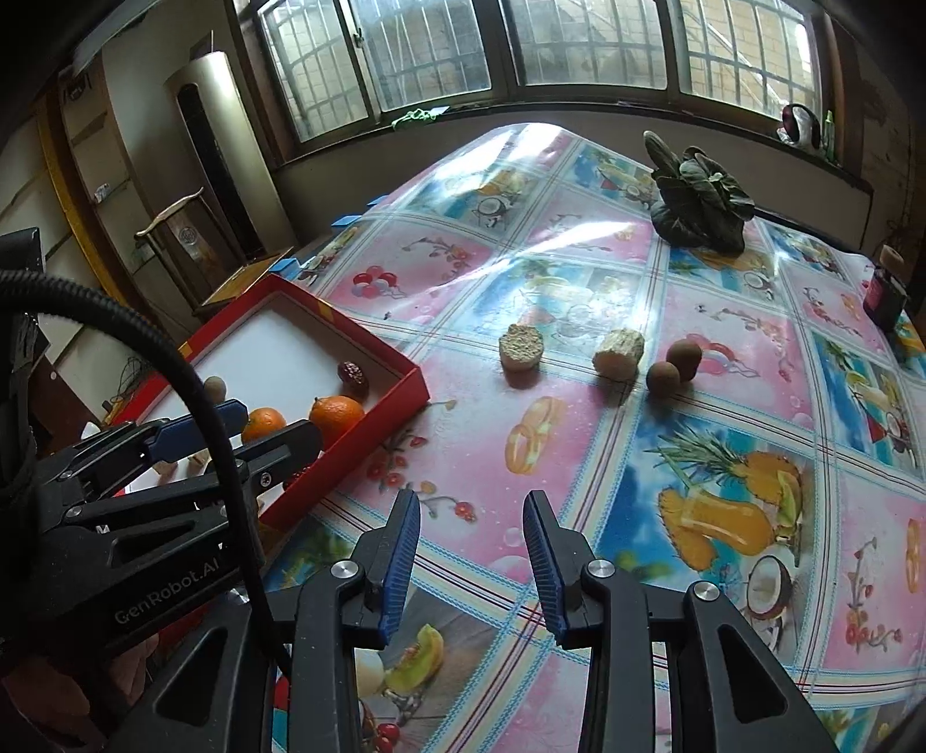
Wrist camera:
Input: If the gripper ignored the item closer to the image's bottom edge, which of the pale chunk at (621, 351) or the dark leafy plant at (698, 200) would it pick?
Output: the dark leafy plant
Input: Suppose both were swapped for identical balls at the same spots. Which ball would appear tinier, the pale chunk at (621, 351) or the dark leafy plant at (698, 200)?
Output: the dark leafy plant
Input: Trimming the image upward from its lower edge, which of the pale chunk at (621, 351) or the dark leafy plant at (698, 200) is the last to be trimmed off?
Output: the dark leafy plant
Input: Suppose someone pokes the pale chunk at (621, 351) so it slides left in the picture; does it go toward the centre or away from the centre of the frame?
Output: toward the centre
Input: Sliding the camera sideways to centre the pale chunk at (621, 351), which way should it move, left or right?
Output: right
Input: Suppose a hand passes sideways just in front of the lens, blocking the dark leafy plant at (698, 200) earlier than the round pale slice at (522, 348). From which side, left or right, did it enter?
Output: right
